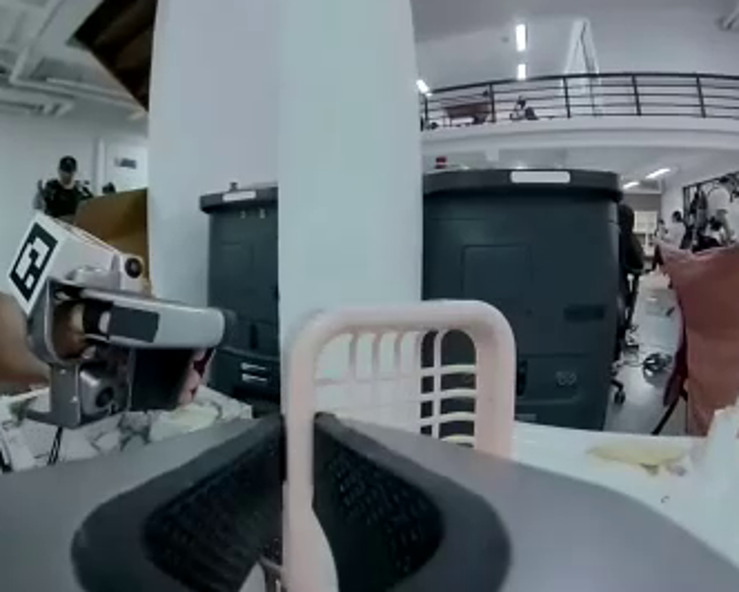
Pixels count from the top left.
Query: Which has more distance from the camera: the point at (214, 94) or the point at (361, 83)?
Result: point at (214, 94)
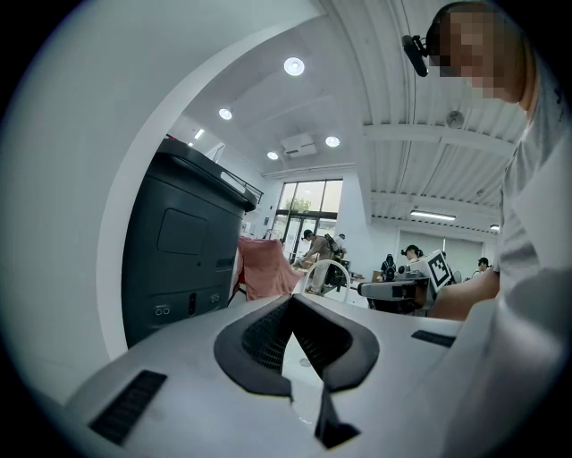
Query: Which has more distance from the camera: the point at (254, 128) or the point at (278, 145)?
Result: point at (278, 145)
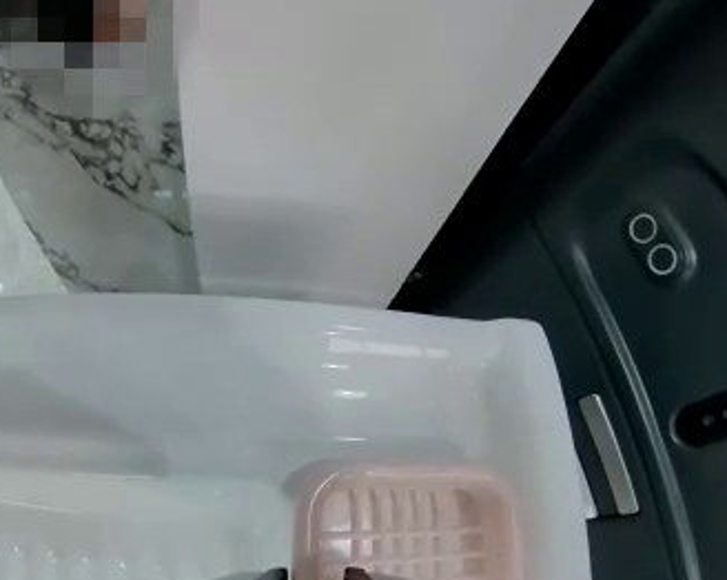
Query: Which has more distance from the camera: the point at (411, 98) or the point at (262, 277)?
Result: point at (262, 277)
